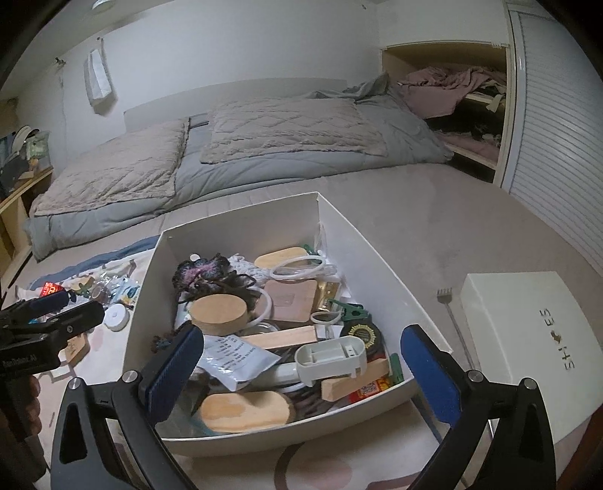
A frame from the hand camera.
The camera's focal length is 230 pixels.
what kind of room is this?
It looks like a bedroom, with a large bed along the back.

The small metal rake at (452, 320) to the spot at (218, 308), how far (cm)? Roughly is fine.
Straight line: 33 centimetres.

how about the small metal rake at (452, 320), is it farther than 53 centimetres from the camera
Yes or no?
no

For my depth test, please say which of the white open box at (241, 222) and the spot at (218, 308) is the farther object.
Farther: the white open box

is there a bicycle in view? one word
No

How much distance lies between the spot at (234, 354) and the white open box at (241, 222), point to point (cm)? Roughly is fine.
I get 22 centimetres.

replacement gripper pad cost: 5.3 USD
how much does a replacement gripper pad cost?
5.3 USD

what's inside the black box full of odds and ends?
That box is white, not black; it holds wooden pieces, cords and other small items.

